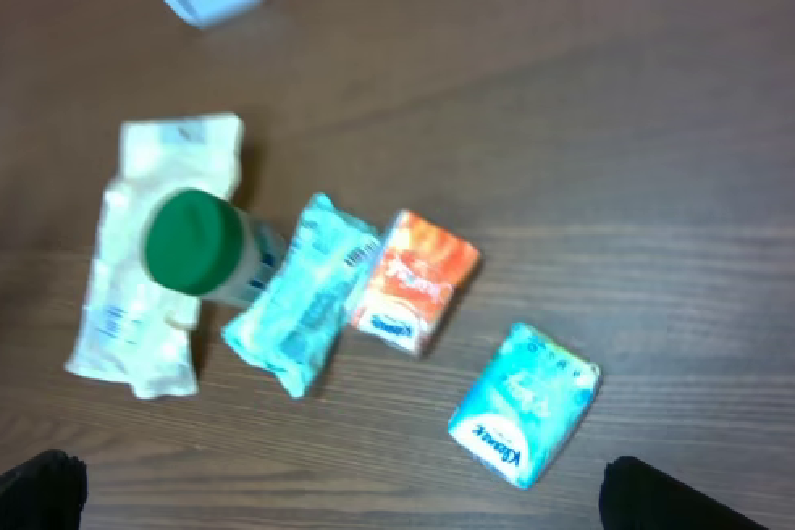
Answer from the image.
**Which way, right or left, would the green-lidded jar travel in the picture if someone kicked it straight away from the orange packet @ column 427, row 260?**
left

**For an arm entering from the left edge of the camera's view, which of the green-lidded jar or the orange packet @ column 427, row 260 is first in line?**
the green-lidded jar

